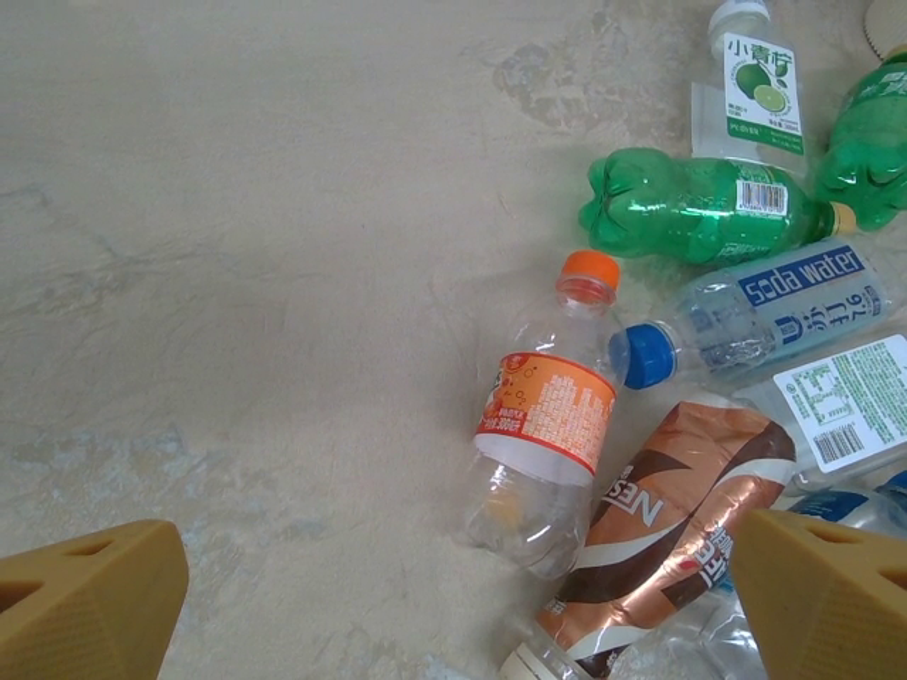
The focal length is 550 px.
To stop the green bottle at (695, 206) from being pushed sideways into the orange-capped bottle at (546, 411), which side of the green bottle at (695, 206) should a stopper go on, right or left, as the camera sees it? left
After turning the printed photo 360 degrees, which side of the orange-capped bottle at (546, 411) is the green bottle at (695, 206) on, left or right? right
Which vertical line of a 3x3 composition grid lies closer to the brown-labelled bottle at (680, 526): left or right? right
Suppose the image were accidentally flipped top-to-bottom. On which side of centre would the brown-labelled bottle at (680, 526) then be, left or right? right
